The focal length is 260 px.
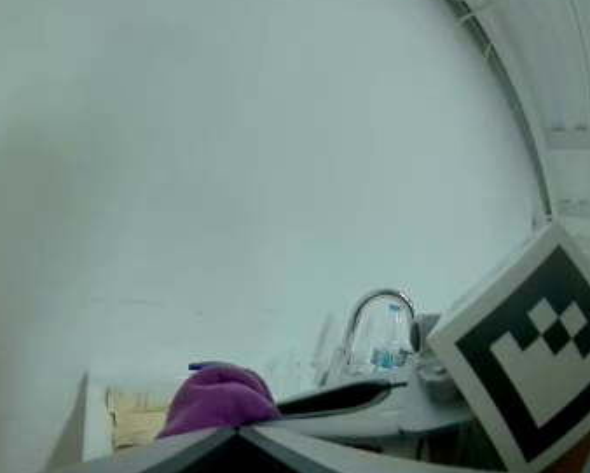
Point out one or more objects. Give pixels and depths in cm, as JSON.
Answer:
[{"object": "cloth", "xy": [217, 400], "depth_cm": 12.5}]

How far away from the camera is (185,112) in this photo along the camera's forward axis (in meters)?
0.421

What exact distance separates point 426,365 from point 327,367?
0.549 m

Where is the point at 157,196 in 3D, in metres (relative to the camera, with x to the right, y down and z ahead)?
(-0.215, -0.072, 0.390)

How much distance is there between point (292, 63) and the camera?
56.2 centimetres

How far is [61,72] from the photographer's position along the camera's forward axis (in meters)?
0.296

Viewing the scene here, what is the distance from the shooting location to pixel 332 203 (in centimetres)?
61.8

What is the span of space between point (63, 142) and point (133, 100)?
0.130m

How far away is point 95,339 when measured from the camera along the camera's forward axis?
31.3cm

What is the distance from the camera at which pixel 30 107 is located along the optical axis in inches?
10.54

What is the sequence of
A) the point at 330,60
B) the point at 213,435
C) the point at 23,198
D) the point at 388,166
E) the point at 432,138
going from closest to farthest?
the point at 213,435, the point at 23,198, the point at 330,60, the point at 388,166, the point at 432,138

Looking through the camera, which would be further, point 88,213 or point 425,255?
point 425,255

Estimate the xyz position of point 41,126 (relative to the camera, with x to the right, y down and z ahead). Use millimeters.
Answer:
(-359, -191, 279)

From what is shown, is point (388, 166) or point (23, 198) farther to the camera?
point (388, 166)

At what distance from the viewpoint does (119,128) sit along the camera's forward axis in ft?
1.163

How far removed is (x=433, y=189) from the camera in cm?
92.5

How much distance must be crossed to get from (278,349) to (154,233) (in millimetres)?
346

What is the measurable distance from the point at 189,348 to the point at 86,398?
194mm
